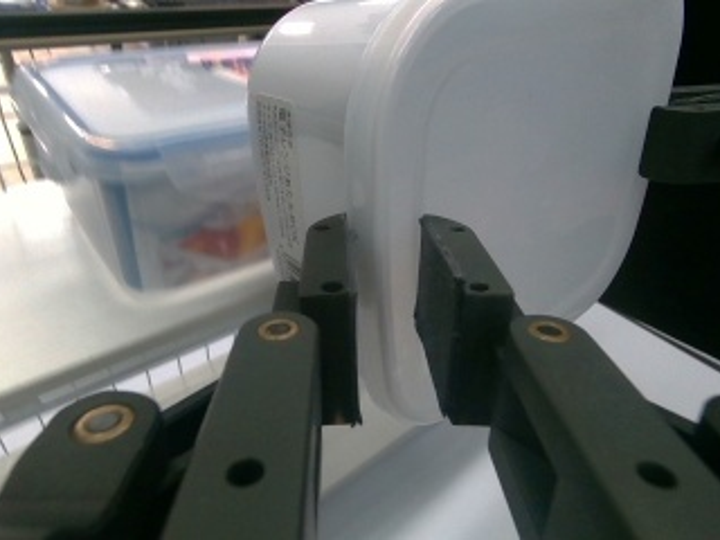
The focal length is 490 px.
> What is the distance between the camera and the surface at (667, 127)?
around 17.3cm
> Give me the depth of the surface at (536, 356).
around 7.0cm
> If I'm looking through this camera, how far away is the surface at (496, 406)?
around 8.4cm
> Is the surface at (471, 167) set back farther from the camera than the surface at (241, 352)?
yep
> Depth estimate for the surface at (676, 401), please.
around 44.8cm
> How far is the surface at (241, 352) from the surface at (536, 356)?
around 4.2cm
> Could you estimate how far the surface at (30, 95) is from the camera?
around 19.6cm
